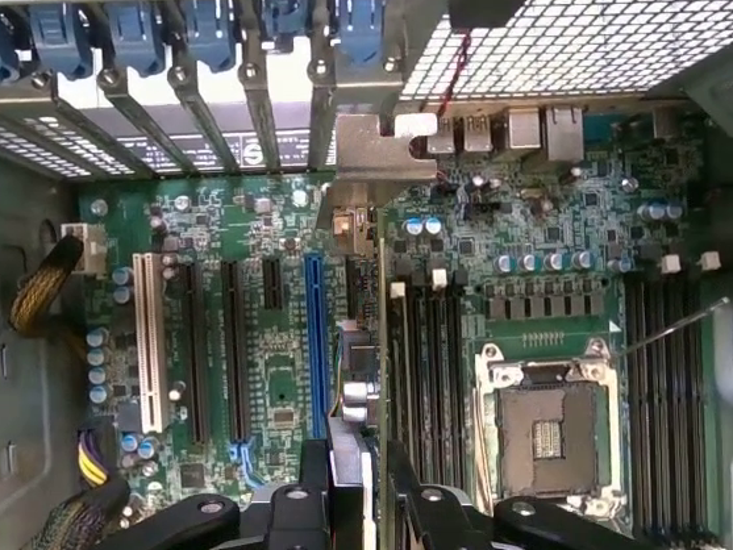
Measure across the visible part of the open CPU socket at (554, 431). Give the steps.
Physical size ~ 7.6 cm
Opposite edges: (475, 435), (618, 428)
Size in pixels = sqrt((618 - 475)**2 + (435 - 428)**2) = 143 px
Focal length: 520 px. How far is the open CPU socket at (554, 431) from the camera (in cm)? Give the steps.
Distance from the camera = focal length * physical size / size in pixels = 520 * 7.6 / 143 = 27.6 cm
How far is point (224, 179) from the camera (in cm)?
26.0
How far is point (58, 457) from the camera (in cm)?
24.0
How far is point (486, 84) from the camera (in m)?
0.208
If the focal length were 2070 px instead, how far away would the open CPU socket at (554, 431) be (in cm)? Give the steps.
Distance from the camera = focal length * physical size / size in pixels = 2070 * 7.6 / 143 = 110.0 cm
